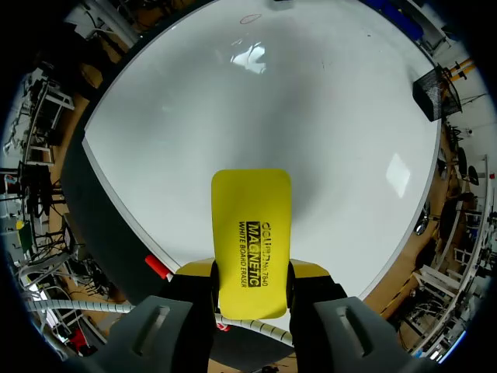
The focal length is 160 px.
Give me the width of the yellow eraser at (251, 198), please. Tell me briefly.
Measured across, the yellow eraser at (251, 198) comes to 0.043 m.
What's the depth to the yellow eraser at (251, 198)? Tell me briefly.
The camera sees the yellow eraser at (251, 198) at a depth of 0.092 m.
